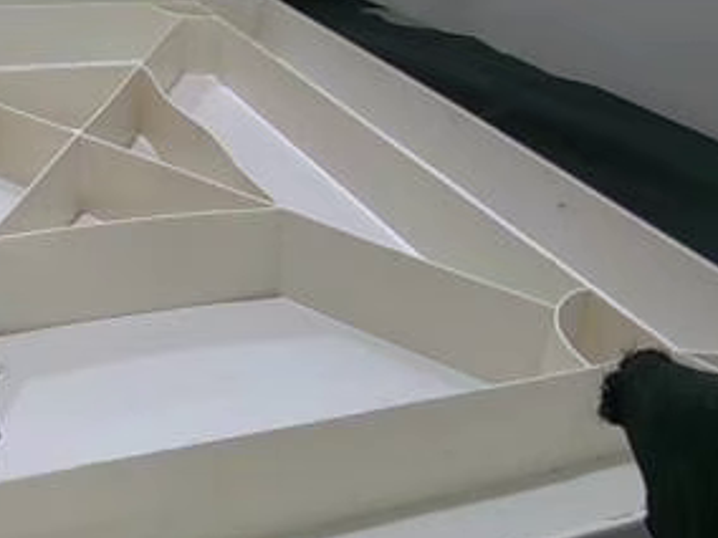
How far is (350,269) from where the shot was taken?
0.313m

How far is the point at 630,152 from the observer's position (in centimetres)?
58.2

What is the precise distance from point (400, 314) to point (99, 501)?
0.138 meters

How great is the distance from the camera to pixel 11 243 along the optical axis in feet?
0.875

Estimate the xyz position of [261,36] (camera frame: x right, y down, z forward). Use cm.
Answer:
(-5.8, -13.5, 59.3)

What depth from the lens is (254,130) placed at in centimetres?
46.8

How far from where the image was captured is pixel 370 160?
41.3 centimetres

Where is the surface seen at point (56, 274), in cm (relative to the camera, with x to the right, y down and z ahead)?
(-8.5, 0.1, 28.0)

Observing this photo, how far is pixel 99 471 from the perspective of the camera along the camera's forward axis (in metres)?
0.183

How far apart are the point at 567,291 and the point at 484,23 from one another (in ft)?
1.575

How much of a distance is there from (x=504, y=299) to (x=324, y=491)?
104 mm

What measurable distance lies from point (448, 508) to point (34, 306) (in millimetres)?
134

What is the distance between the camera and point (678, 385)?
0.329 feet

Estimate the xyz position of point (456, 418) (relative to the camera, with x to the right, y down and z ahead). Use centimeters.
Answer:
(1.8, 2.9, 20.5)

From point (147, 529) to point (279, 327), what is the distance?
11.7cm

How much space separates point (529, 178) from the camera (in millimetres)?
370

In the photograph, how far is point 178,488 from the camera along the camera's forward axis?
0.194m

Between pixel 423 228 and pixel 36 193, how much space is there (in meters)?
0.135
